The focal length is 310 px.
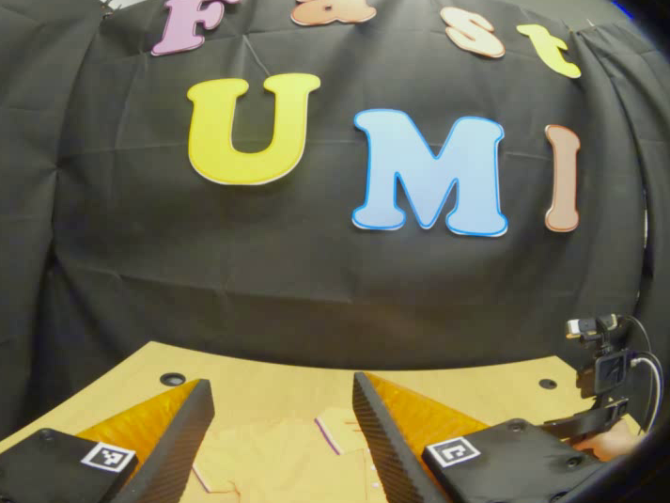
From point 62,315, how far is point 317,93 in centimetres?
112.0

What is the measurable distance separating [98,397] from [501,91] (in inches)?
49.40

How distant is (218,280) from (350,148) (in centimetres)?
48.7

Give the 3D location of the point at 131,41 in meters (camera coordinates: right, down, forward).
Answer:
(-0.702, -0.897, 0.649)

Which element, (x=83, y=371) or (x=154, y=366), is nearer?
(x=154, y=366)

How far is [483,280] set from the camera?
0.665 meters

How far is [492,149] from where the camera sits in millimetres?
635

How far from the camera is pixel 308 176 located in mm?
678

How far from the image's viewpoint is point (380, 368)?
0.699 metres

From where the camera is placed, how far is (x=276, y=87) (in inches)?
26.07

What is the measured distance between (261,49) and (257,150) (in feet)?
1.232

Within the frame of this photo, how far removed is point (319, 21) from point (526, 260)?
0.954 metres

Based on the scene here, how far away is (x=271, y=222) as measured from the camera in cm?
68.4

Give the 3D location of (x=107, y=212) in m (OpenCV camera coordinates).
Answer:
(-0.634, -0.126, 0.663)

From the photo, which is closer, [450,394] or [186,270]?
[450,394]

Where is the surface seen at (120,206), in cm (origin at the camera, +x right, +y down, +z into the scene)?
(-58.2, -14.1, 66.4)

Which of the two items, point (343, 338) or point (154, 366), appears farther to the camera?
point (343, 338)

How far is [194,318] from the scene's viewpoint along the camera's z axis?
2.293 ft

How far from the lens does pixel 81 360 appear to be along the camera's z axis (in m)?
0.692

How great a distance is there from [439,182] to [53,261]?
117.7 cm

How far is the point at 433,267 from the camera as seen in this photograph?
2.214 ft
